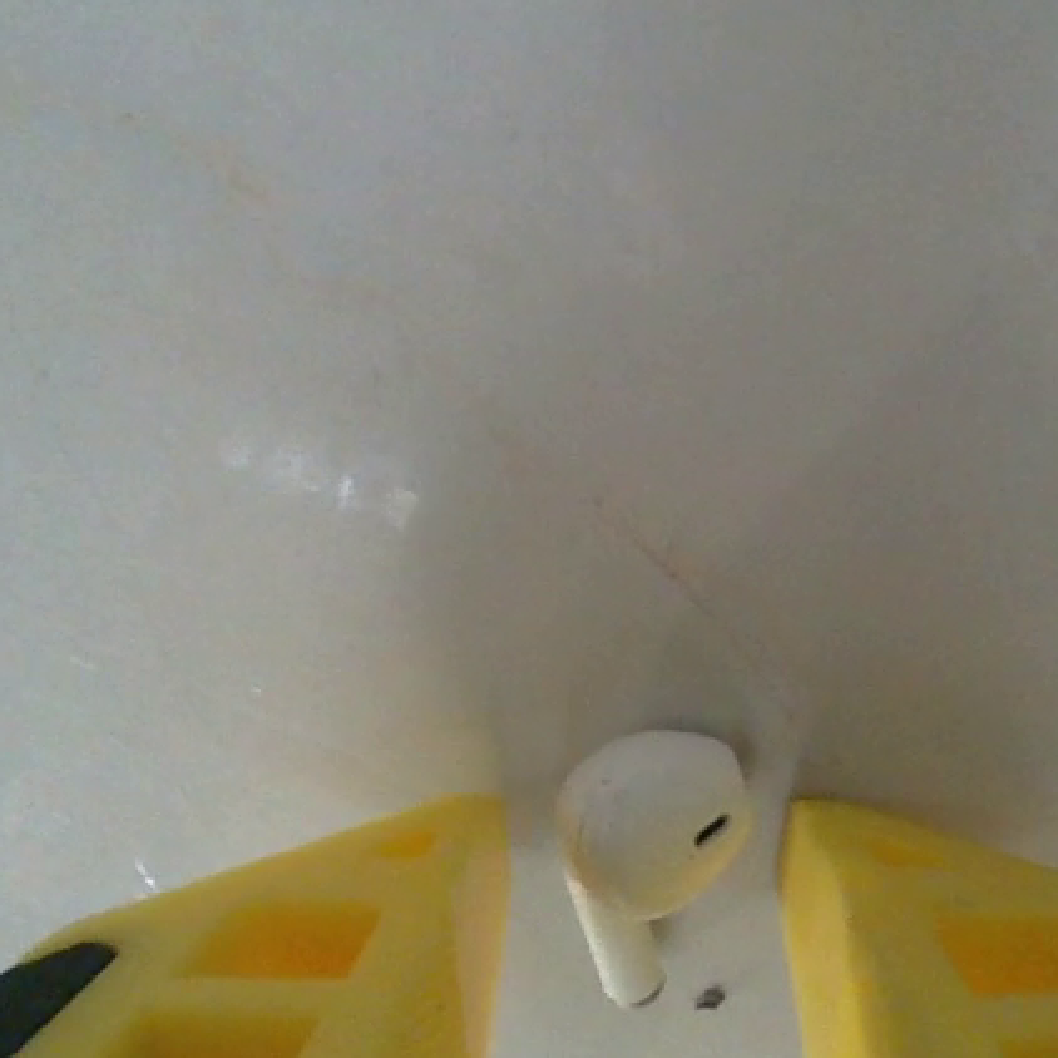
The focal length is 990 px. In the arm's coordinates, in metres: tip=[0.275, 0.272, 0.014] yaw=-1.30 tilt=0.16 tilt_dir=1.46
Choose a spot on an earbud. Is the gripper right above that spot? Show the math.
Earbud: pixel (648, 818)
Going straight down, the gripper lands at: (651, 843)
Error right in the image ≈ 0.001 m
Error up in the image ≈ 0.010 m
Image right, in the arm's axes = (cos(yaw), sin(yaw)) = (cos(-1.30), sin(-1.30)) = (0.267, -0.964)
Image up, in the arm's axes = (-sin(yaw), cos(yaw)) = (0.964, 0.267)
Move = error right × image right + error up × image up = 0.001 × (0.267, -0.964) + 0.010 × (0.964, 0.267) = (0.010, 0.002) m
New position = tip + move = (0.275, 0.272) + (0.010, 0.002) = (0.285, 0.274) m
Length of the move = √(0.010² + 0.002²) = 0.010 m
Lined up (within 0.02 m)? 0.010 < 0.02, so yes
